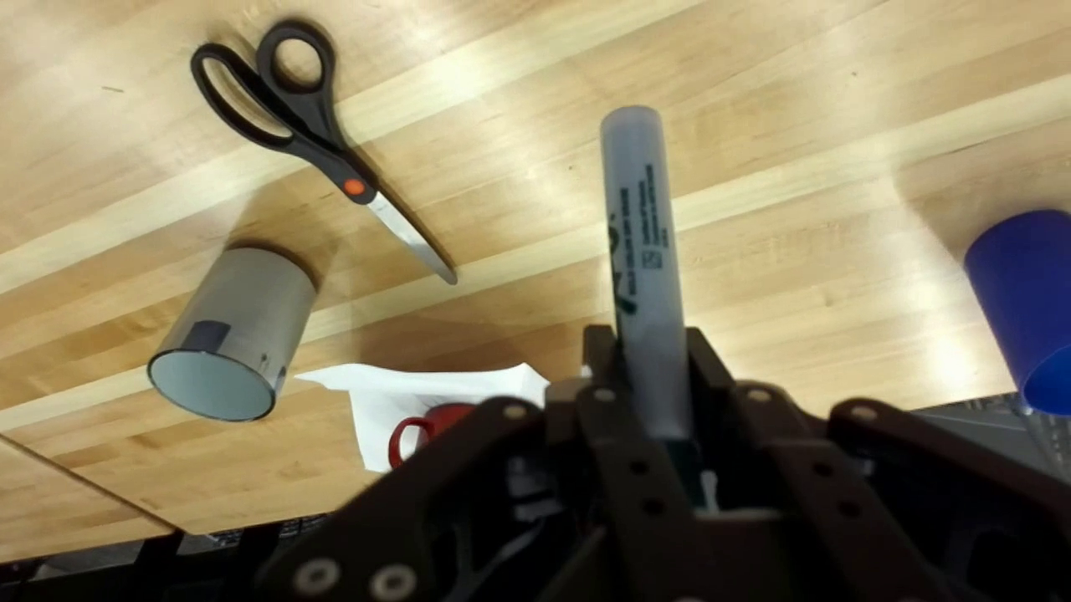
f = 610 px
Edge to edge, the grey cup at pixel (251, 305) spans 69 mm.
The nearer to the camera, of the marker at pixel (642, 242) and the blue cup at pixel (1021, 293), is the marker.
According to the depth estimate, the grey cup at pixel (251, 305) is 370 mm from the camera.
